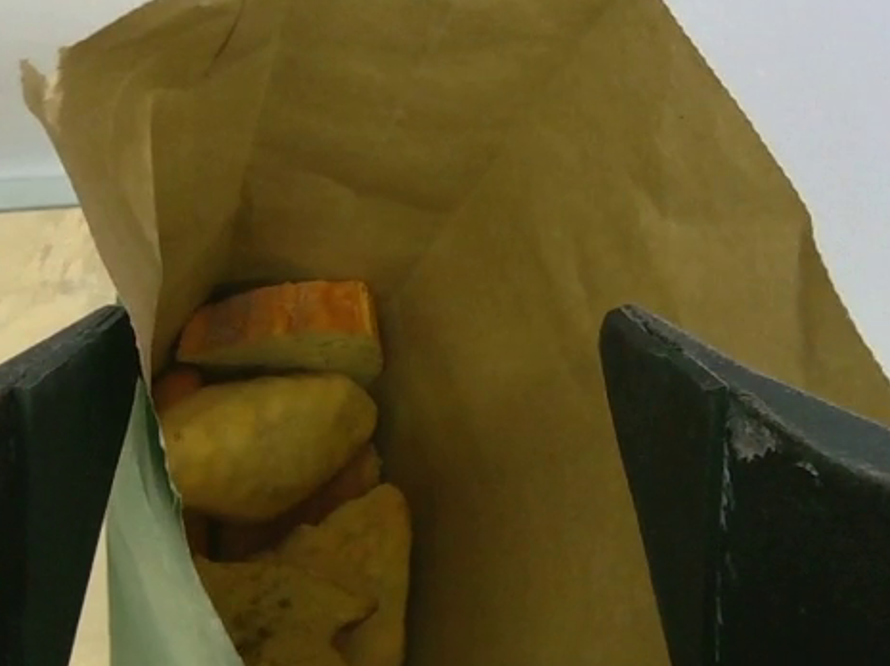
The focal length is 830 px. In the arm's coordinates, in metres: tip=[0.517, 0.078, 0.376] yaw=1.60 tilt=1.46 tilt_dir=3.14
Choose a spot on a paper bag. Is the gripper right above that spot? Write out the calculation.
Paper bag: at (410, 111)
Spot straight below the gripper: (154, 604)
Error right in the image ≈ 0.031 m
Error up in the image ≈ 0.102 m
Image right, in the arm's axes = (cos(yaw), sin(yaw)) = (cos(1.60), sin(1.60)) = (-0.029, 1.000)
Image up, in the arm's axes = (-sin(yaw), cos(yaw)) = (-1.000, -0.029)
Move = error right × image right + error up × image up = 0.031 × (-0.029, 1.000) + 0.102 × (-1.000, -0.029) = (-0.103, 0.028) m
Goal = tip + move = (0.517, 0.078) + (-0.103, 0.028) = (0.414, 0.106) m
Length of the move = √((-0.103)² + 0.028²) = 0.107 m
Lined up (within 0.02 m)? 0.107 ≥ 0.02, so no
